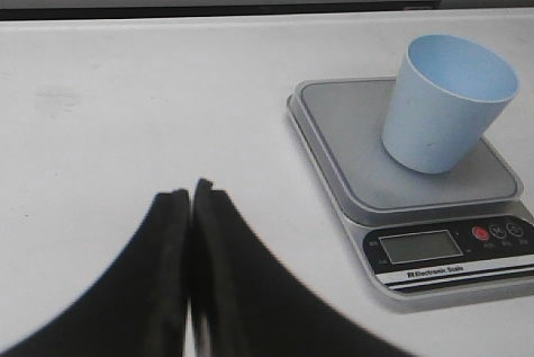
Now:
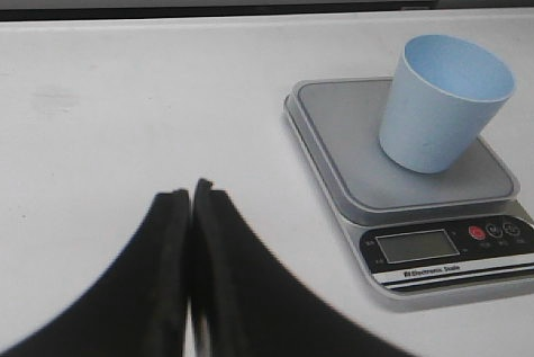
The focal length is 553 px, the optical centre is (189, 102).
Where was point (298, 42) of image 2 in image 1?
[300, 42]
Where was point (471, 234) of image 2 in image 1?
[475, 235]
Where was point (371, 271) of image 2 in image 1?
[374, 272]
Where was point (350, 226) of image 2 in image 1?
[353, 227]
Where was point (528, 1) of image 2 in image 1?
[531, 1]
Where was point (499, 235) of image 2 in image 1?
[503, 236]
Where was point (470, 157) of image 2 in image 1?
[474, 157]
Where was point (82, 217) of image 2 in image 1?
[84, 217]
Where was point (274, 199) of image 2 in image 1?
[277, 199]
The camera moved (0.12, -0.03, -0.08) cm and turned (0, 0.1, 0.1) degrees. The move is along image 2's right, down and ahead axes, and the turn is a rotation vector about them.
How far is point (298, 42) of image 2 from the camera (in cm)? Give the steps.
In image 1: (300, 42)
Lens distortion: small
Corrected for the turn = (300, 42) rotated by (0, -0.1, -0.1) degrees = (299, 42)
Shift in x = 299 - 298 = 1 px, too small to triangulate
Depth by eye ≈ 58.7 cm
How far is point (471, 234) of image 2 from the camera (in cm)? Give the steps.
In image 1: (475, 235)
Lens distortion: small
Corrected for the turn = (475, 235) rotated by (0, -0.1, -0.1) degrees = (474, 234)
Shift in x = 474 - 471 = 3 px, too small to triangulate
Depth by eye ≈ 39.7 cm
